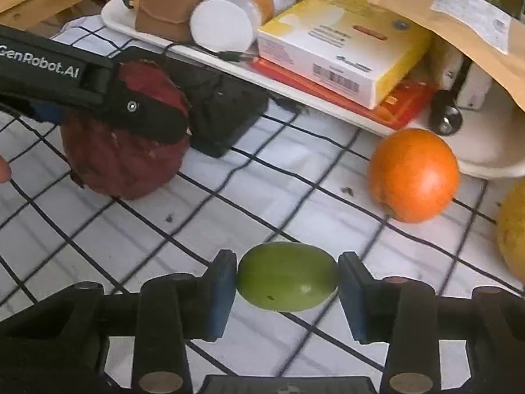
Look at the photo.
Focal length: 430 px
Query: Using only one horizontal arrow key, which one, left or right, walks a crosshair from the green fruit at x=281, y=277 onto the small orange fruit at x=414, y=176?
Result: right
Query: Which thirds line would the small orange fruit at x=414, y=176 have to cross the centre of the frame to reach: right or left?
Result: left
